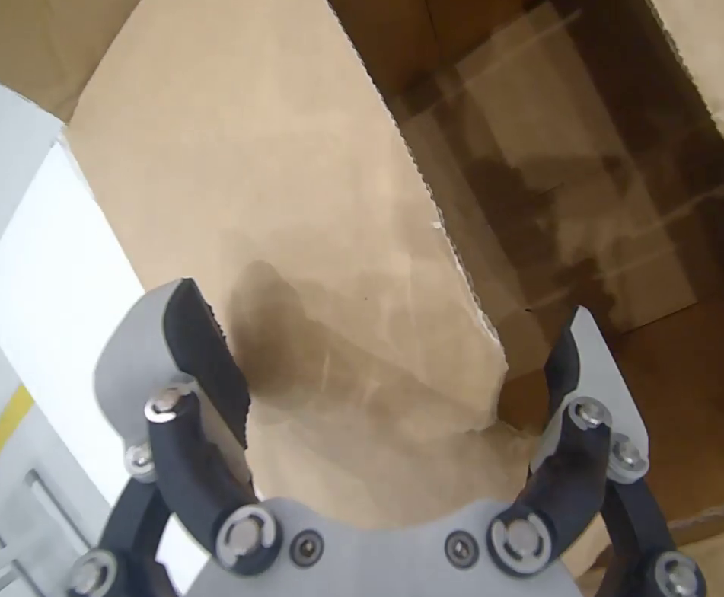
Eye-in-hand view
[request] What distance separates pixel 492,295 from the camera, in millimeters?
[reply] 255 millimeters
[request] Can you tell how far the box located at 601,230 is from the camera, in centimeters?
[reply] 22.4 centimeters
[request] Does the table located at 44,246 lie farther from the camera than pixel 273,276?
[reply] yes
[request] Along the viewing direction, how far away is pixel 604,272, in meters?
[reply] 0.228 meters
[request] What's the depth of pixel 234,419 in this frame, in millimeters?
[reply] 103 millimeters
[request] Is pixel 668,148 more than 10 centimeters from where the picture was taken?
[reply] yes
